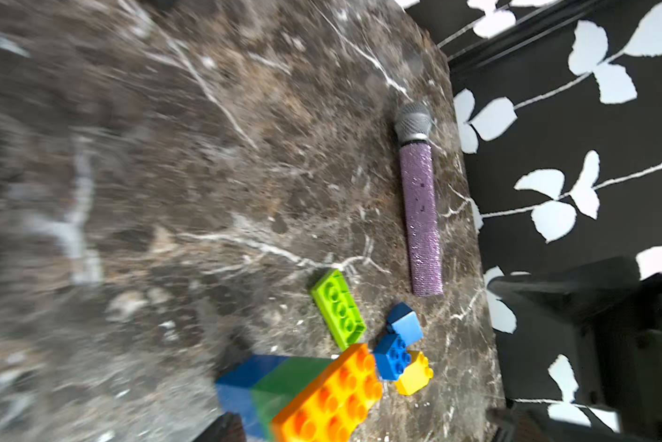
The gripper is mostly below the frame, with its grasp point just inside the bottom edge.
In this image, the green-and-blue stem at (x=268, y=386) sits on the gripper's left.
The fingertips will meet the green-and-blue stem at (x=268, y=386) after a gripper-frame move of 5.7 cm to the left, 5.2 cm down and 5.7 cm forward.
